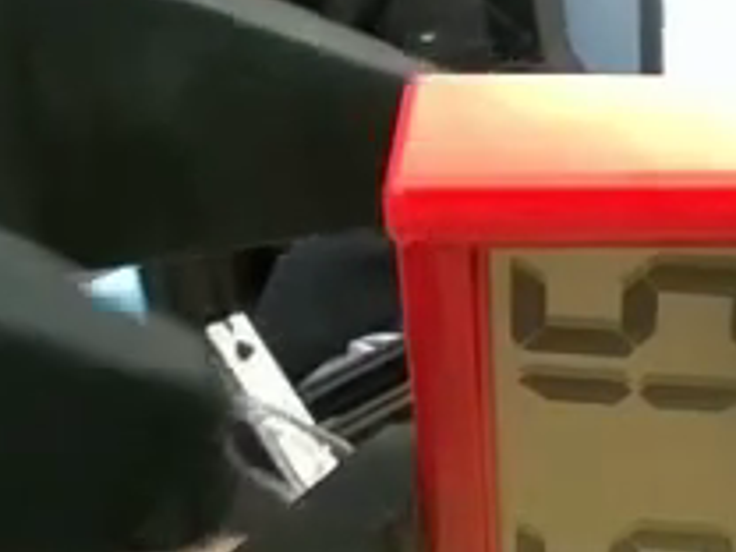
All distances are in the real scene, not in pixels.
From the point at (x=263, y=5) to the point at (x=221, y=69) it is 1cm.
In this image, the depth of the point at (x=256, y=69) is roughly 12cm.
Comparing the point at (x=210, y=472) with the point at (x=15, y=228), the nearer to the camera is the point at (x=210, y=472).
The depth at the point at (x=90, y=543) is 7cm.
